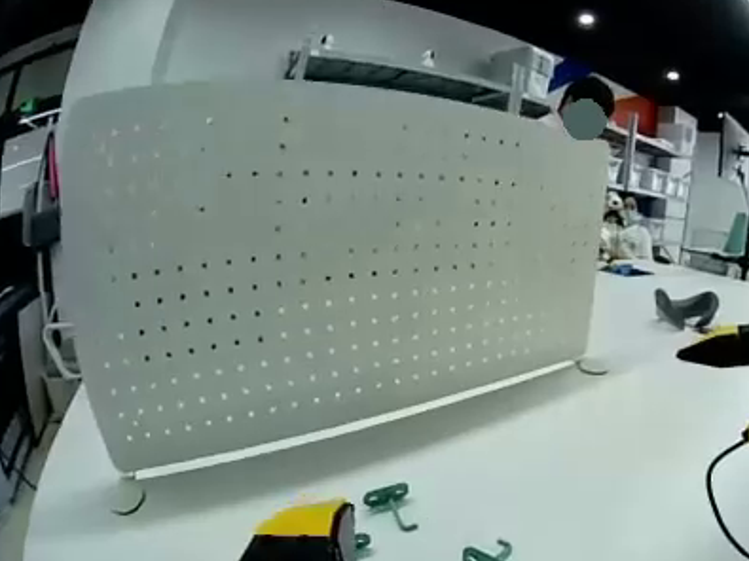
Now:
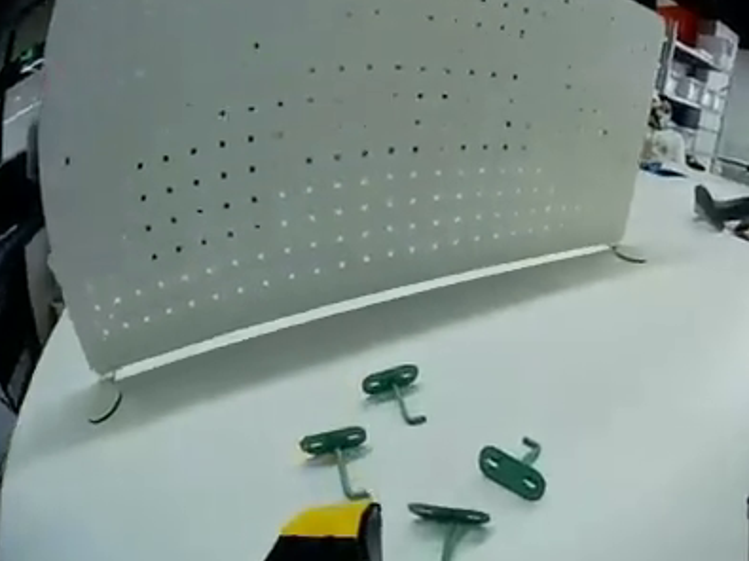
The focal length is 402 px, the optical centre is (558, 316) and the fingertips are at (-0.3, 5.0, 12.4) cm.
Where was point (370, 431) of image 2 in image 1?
[373, 536]
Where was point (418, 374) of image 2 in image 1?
[409, 490]
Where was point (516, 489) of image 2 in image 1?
out of view
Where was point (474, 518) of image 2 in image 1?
out of view
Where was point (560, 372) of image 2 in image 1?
[529, 483]
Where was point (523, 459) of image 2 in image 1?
[497, 556]
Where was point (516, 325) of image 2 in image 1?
[494, 443]
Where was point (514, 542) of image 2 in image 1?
out of view
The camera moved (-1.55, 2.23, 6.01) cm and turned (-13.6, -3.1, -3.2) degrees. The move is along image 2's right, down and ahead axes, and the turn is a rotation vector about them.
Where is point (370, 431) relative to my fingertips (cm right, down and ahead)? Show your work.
Match in image 1: (373, 536)
Lens distortion: too large to triangulate
Depth by eye ≈ 24.4 cm
Right of the camera ≈ -12.7 cm
Down from the camera ≈ 7.8 cm
Offset = (right, down, depth) - fingertips = (-12.7, 7.8, 24.4) - (-0.3, 5.0, 12.4) = (-12.4, 2.8, 12.0) cm
Is that point where the fingertips would close? no
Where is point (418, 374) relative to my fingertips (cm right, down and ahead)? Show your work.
Match in image 1: (409, 490)
Lens distortion: too large to triangulate
Depth by eye ≈ 28.6 cm
Right of the camera ≈ -10.5 cm
Down from the camera ≈ 4.3 cm
Offset = (right, down, depth) - fingertips = (-10.5, 4.3, 28.6) - (-0.3, 5.0, 12.4) = (-10.2, -0.7, 16.2) cm
Is that point where the fingertips would close? no
